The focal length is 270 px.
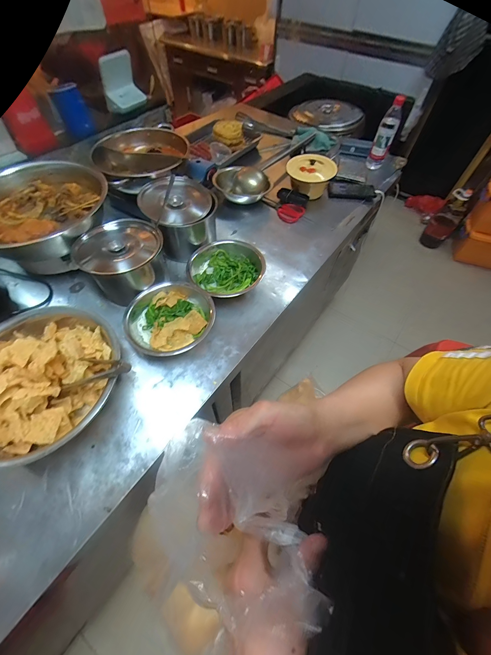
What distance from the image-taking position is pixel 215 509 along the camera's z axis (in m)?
0.198

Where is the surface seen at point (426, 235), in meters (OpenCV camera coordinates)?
(1.447, -0.731, 2.136)

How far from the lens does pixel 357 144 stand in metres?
1.167

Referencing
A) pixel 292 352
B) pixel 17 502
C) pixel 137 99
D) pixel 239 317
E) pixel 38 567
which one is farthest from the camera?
pixel 292 352

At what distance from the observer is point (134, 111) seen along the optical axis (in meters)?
0.993

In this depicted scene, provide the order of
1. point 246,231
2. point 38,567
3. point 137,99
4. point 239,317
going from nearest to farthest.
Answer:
point 38,567 → point 239,317 → point 246,231 → point 137,99

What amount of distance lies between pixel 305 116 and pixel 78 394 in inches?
71.78

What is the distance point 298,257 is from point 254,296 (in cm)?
19.8

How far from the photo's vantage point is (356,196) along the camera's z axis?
981mm

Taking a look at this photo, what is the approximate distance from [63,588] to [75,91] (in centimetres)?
157.2

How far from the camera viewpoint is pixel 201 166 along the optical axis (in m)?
0.947

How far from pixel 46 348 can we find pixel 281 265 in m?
0.589

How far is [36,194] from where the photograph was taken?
2.454 ft

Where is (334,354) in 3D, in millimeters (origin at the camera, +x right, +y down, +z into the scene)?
(543, 164, 1641)

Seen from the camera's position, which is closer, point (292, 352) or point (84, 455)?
point (84, 455)

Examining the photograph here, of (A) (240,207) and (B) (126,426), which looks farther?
(A) (240,207)

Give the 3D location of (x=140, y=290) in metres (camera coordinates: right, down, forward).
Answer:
(-0.269, -0.093, 0.683)

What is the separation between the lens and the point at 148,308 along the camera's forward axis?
0.654 metres

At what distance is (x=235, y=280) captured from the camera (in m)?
0.716

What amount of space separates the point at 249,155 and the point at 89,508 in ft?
4.708

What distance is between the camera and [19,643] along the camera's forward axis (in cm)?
72.0

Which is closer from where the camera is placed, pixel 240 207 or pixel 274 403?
pixel 274 403

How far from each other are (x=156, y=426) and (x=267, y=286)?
435 millimetres
